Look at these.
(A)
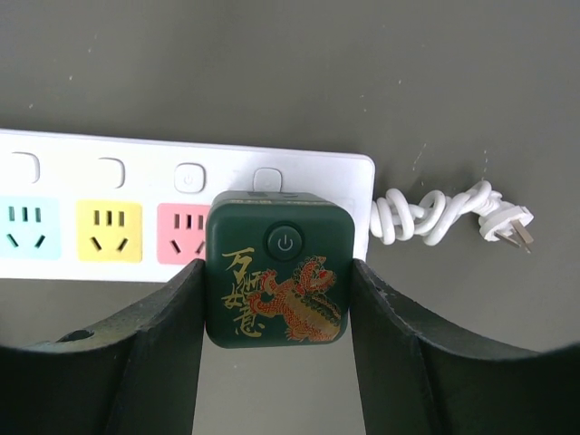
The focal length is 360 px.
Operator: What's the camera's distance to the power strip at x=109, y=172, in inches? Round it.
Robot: The power strip at x=109, y=172 appears at a camera distance of 7 inches.
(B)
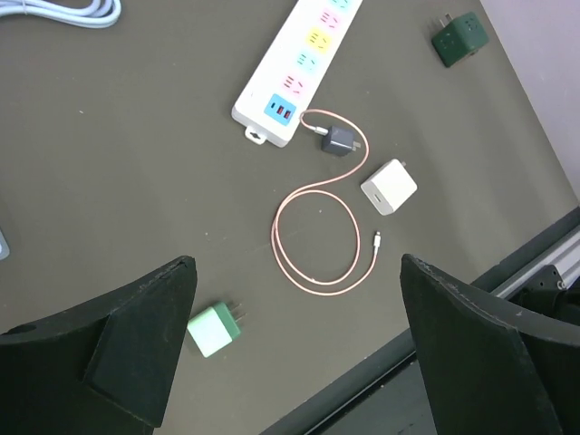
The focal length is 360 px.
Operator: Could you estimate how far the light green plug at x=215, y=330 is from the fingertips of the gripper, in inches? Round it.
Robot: The separation between the fingertips and the light green plug at x=215, y=330 measures 10 inches.
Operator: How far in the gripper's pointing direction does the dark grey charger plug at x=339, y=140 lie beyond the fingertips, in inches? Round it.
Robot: The gripper's remaining advance to be level with the dark grey charger plug at x=339, y=140 is 12 inches.
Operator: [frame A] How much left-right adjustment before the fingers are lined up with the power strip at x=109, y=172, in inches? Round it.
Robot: The horizontal offset in the image from the tool tip to the power strip at x=109, y=172 is 4 inches left.
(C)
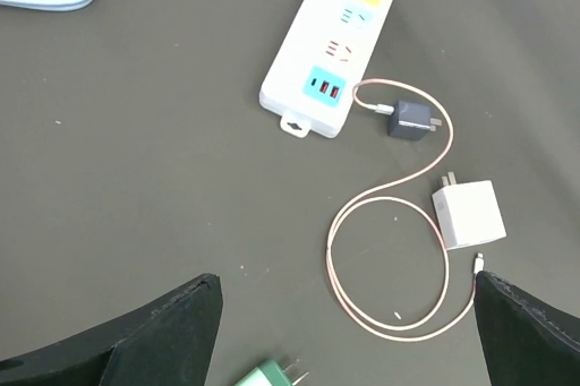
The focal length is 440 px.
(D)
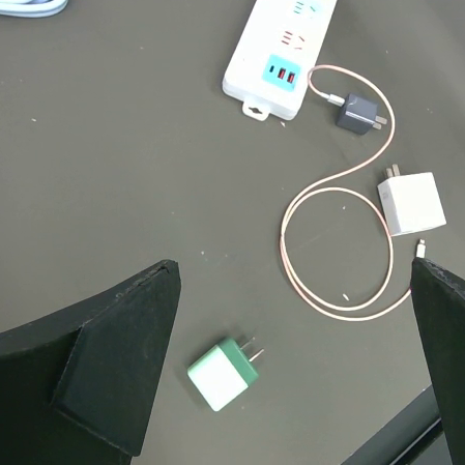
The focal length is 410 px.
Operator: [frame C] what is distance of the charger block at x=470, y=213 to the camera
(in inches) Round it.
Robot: From the lens, the charger block at x=470, y=213 is about 16 inches away.
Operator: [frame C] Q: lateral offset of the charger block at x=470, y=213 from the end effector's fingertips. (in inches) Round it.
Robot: Seen from the wrist camera, the charger block at x=470, y=213 is offset from the fingertips by 5 inches right.
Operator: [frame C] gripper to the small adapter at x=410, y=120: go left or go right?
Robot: Aligning the TCP with the small adapter at x=410, y=120 requires a shift to the right.
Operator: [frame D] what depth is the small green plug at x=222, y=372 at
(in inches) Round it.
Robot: The small green plug at x=222, y=372 lies at roughly 13 inches from the camera.
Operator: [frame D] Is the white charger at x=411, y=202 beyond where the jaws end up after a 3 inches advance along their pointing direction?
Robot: Yes
